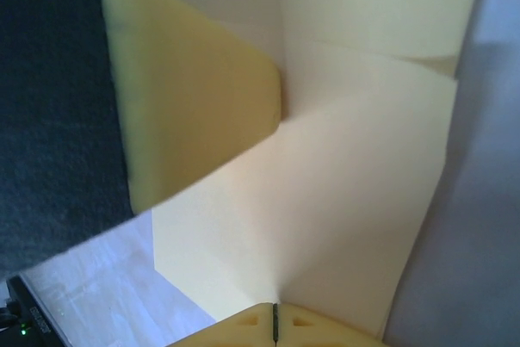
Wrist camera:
Query: Are my finger tips less than 6 cm off from the sheet seen at (353, 200)? True or false?
Result: True
